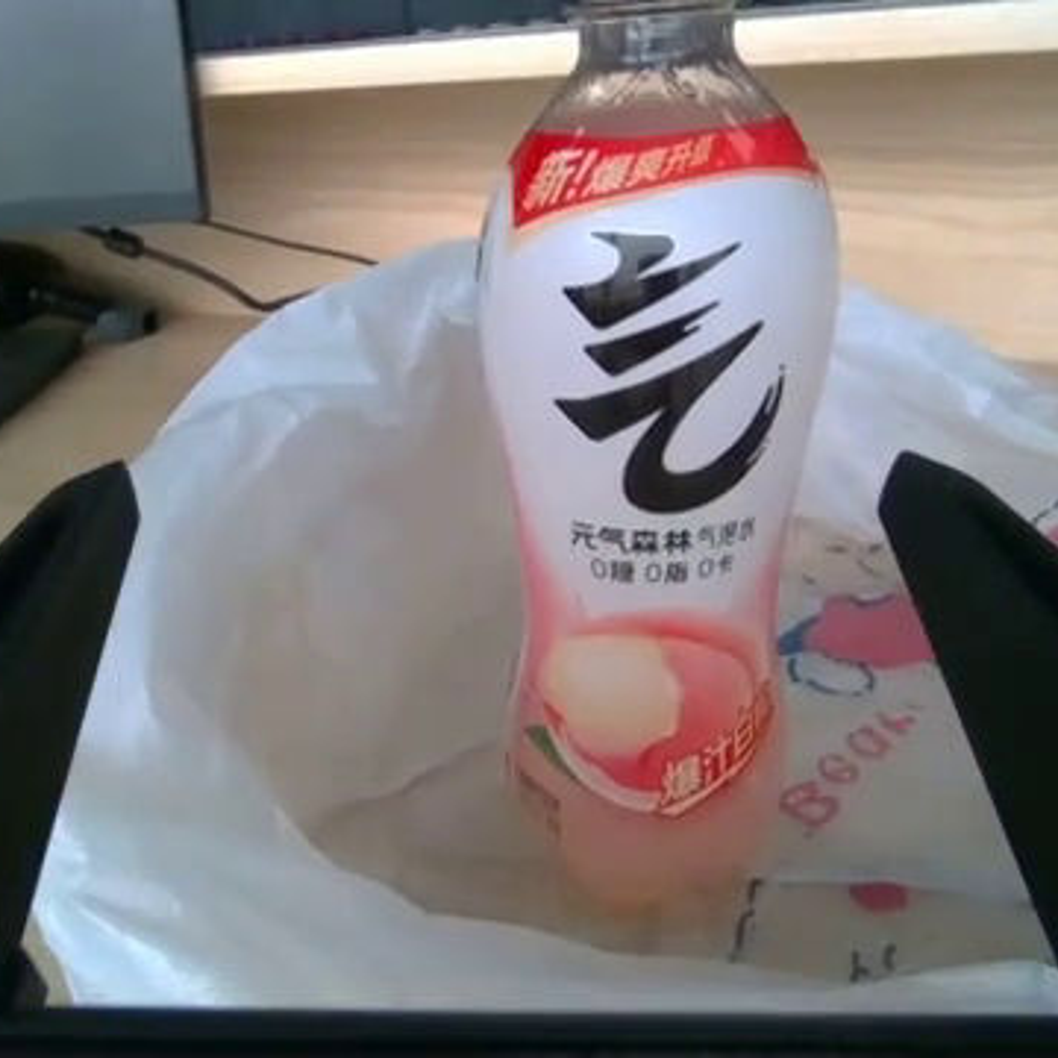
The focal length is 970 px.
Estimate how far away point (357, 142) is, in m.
0.583
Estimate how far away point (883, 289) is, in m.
0.517
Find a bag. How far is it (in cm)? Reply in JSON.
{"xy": [295, 865], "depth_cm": 16.1}
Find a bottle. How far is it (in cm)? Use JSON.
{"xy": [662, 260], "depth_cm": 13.7}
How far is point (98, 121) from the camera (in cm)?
49.7
